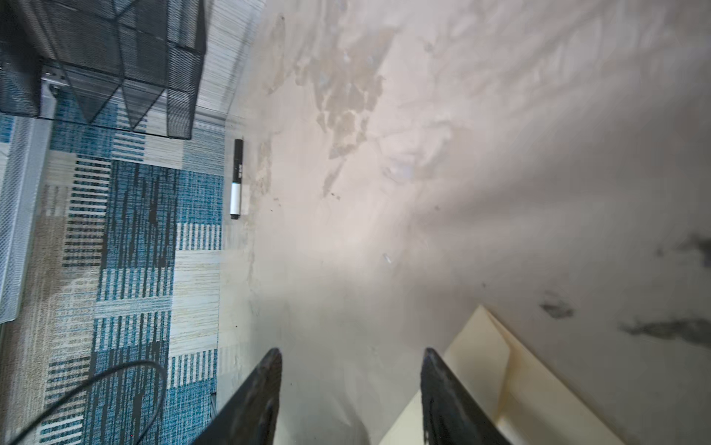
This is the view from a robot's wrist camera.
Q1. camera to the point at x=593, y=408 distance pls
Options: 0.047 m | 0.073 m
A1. 0.073 m

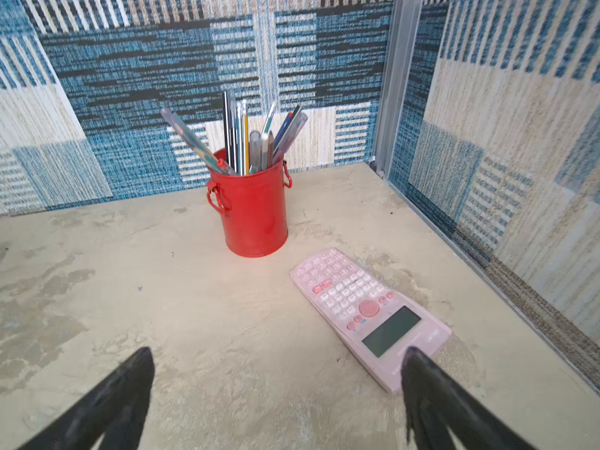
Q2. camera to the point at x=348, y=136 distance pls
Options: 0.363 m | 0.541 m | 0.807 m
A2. 0.541 m

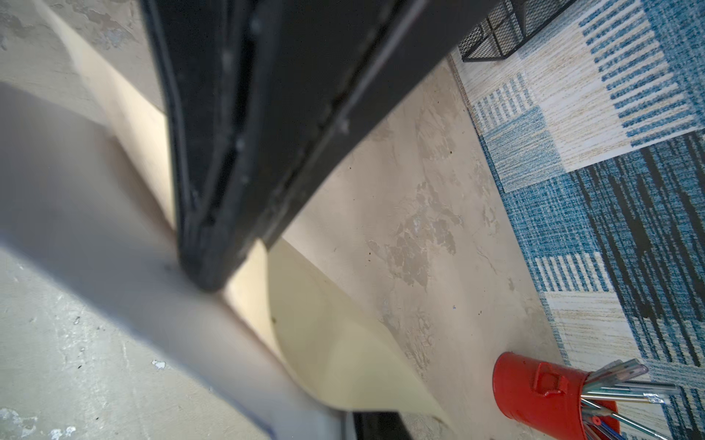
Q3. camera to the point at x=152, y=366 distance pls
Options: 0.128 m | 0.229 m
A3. 0.229 m

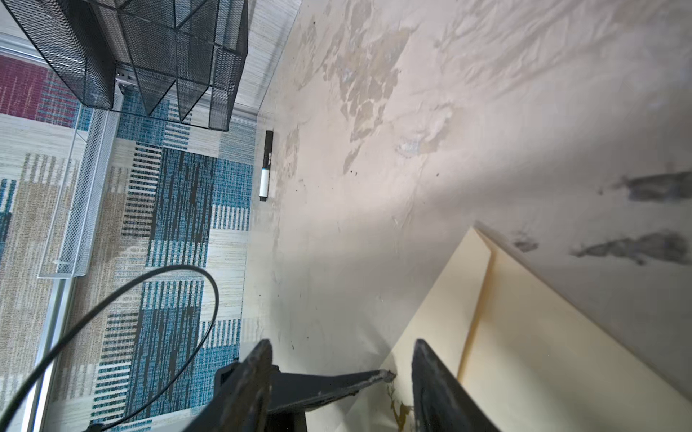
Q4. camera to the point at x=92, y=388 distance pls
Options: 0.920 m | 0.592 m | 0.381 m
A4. 0.592 m

